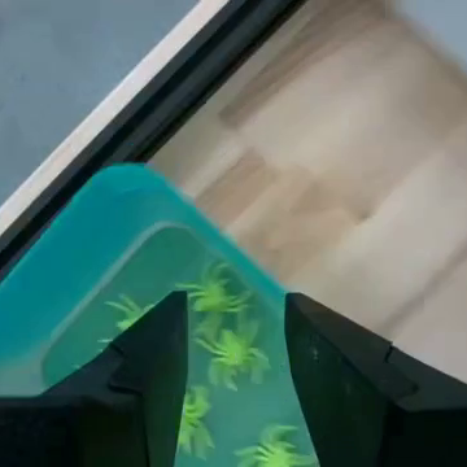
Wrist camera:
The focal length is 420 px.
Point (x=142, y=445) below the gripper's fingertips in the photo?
Yep

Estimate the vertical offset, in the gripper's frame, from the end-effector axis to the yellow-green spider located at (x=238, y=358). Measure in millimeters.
62 down

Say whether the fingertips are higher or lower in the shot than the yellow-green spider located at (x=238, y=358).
Higher

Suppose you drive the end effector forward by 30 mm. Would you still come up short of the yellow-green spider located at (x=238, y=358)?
Yep

